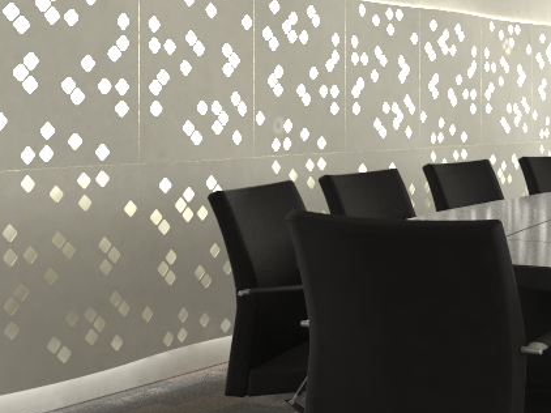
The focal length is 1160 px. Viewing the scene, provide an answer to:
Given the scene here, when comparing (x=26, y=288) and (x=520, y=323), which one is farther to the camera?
(x=26, y=288)

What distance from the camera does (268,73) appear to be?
444 cm

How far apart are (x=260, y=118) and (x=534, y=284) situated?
2.60 meters

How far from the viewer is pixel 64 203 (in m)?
3.71

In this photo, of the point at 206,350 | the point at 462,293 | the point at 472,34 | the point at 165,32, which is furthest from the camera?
the point at 472,34

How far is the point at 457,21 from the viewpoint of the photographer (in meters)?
5.52

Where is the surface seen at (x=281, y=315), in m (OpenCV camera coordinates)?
(0.02, 0.25, 2.73)

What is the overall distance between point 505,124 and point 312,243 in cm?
413

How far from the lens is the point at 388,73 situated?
509 centimetres

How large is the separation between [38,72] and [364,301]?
191 cm

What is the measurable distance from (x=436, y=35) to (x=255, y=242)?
9.81ft

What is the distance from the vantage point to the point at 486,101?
581 cm

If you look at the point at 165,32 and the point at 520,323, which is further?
the point at 165,32

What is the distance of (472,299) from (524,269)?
20cm

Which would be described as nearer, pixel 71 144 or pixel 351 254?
pixel 351 254

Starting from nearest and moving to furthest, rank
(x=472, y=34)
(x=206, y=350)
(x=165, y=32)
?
(x=165, y=32), (x=206, y=350), (x=472, y=34)

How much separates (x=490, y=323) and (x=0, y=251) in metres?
2.02

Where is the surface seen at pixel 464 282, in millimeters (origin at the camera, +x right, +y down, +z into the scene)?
(302, 123, 1851)

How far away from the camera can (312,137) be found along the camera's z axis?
470 centimetres

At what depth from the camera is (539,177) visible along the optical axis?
431cm

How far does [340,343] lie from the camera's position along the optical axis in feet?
6.72

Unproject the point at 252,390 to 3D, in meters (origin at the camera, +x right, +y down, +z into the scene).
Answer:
(-0.05, 0.39, 2.56)

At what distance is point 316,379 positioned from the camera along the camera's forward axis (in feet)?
6.86
